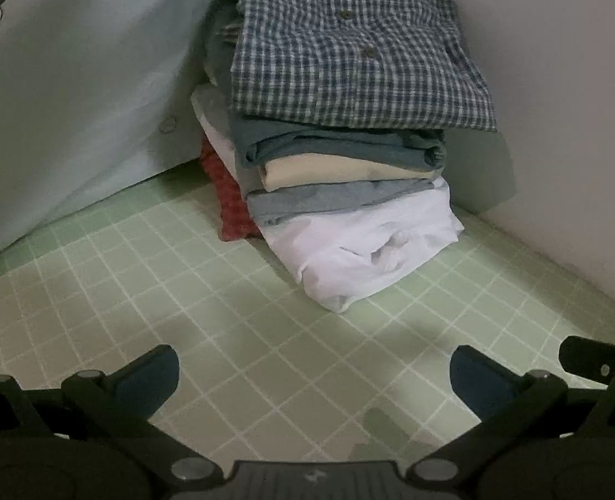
Find the depth of the large pale pillow at (38, 58).
(1) 15.8 cm (2) 30.6 cm
Answer: (2) 30.6 cm
Tell me the depth offset from pixel (295, 435) to pixel (311, 154).
(1) 16.4 cm (2) 7.6 cm (3) 35.4 cm
Answer: (2) 7.6 cm
camera to pixel (122, 242) distance pls
(1) 21.1 cm (2) 46.3 cm (3) 9.6 cm
Answer: (2) 46.3 cm
Please tell me the depth of the blue checked button shirt at (348, 53) as seen from the camera.
(1) 36.9 cm (2) 78.0 cm (3) 165.0 cm
Answer: (1) 36.9 cm
Let me check the distance from pixel (350, 45) to the large pale pillow at (38, 58).
(1) 30.9 cm (2) 196.3 cm (3) 106.0 cm (4) 57.3 cm
Answer: (1) 30.9 cm
How far from the camera would you say the green checked sheet at (215, 292) is?
(1) 19.4 cm (2) 41.2 cm (3) 87.5 cm (4) 185.8 cm
Answer: (2) 41.2 cm
